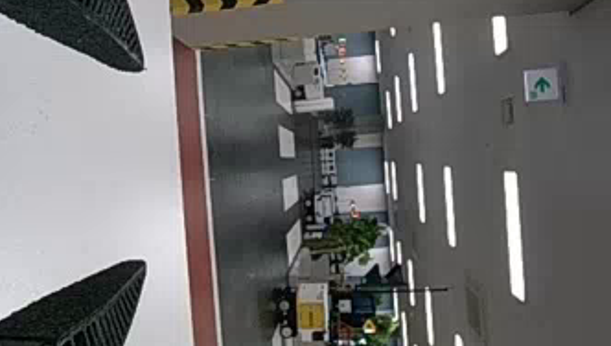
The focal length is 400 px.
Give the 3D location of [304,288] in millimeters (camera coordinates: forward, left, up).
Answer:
(5724, 15, -1636)

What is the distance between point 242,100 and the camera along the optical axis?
4486 mm

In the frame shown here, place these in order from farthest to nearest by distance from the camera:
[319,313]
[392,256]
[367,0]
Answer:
1. [392,256]
2. [319,313]
3. [367,0]

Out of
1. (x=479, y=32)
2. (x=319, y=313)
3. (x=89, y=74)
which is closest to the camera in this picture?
(x=89, y=74)

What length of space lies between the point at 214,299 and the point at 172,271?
2735 millimetres

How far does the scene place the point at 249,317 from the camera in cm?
410.2

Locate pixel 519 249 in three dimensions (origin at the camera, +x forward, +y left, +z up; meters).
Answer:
(3.905, -2.082, -0.742)

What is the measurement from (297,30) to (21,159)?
2.562 m

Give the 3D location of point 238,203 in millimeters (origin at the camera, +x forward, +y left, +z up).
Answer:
(4057, 681, -307)

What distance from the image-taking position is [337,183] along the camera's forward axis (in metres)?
10.087

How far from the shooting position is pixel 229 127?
3.902 meters

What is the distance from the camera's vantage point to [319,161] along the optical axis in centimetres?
993.5

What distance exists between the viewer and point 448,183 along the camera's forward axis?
6.325 metres

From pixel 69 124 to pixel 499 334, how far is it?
17.361 feet

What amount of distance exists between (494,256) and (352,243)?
4.571 meters

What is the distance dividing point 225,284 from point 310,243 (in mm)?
5586

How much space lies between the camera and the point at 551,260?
331.2 cm

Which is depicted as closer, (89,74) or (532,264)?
(89,74)

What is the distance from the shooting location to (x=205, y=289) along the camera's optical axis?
295.9cm

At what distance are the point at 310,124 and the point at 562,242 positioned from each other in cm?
739.1

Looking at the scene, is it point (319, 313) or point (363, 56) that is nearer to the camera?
point (319, 313)

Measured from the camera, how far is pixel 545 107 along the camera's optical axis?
3212mm

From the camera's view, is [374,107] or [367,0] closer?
[367,0]
